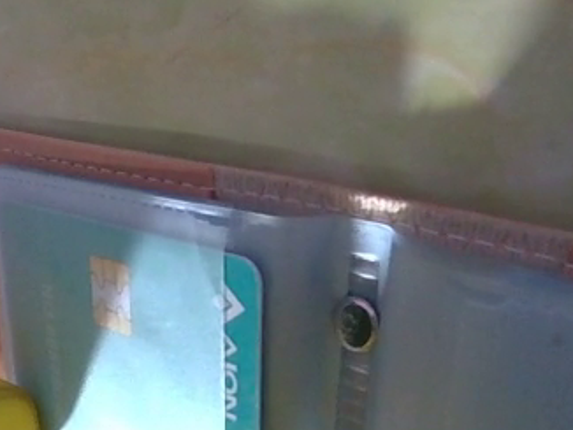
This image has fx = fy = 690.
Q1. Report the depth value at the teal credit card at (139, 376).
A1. 4.1 in

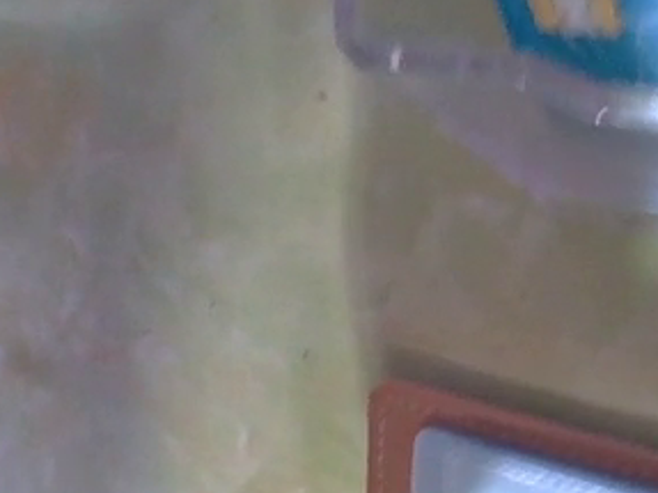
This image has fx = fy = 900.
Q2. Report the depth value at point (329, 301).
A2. 6.5 in

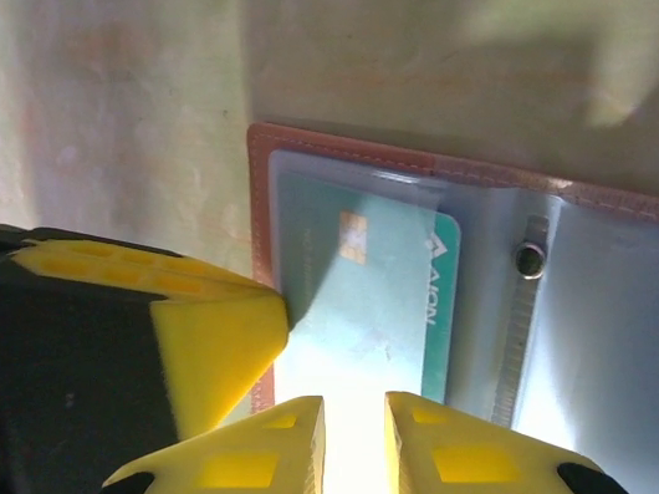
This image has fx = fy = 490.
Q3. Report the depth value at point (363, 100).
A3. 4.1 in

